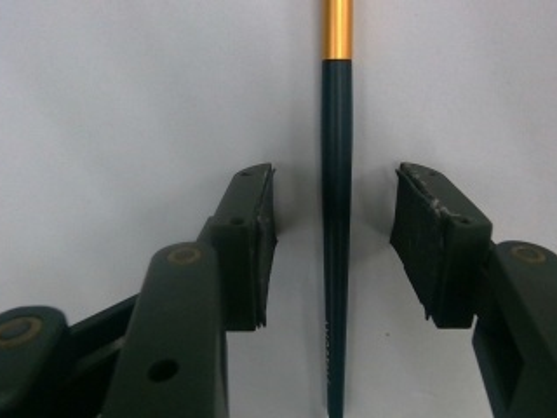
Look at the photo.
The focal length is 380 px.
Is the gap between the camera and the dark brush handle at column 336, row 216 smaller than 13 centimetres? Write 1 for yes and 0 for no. 1
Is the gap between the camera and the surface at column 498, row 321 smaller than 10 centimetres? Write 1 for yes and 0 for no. 1
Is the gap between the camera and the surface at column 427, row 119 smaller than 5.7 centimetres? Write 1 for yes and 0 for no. 0
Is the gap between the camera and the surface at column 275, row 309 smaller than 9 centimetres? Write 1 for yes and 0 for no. 0
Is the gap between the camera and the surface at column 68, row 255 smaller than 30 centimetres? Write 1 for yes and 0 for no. 1
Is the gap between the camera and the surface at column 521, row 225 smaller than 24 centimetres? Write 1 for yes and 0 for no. 1
